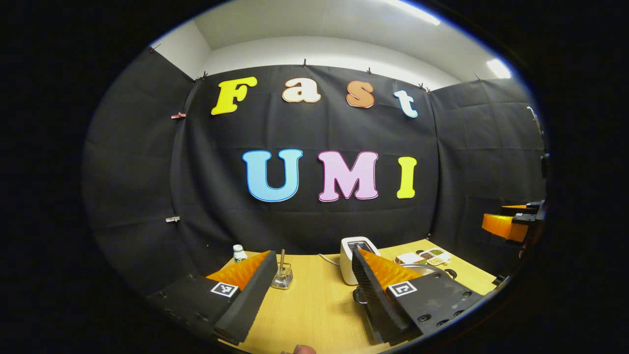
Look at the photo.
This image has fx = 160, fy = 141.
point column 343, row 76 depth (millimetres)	844
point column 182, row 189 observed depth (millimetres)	743
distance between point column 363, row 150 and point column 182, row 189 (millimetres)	1176
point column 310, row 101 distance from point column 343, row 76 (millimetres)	334
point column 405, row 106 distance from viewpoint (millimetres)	880
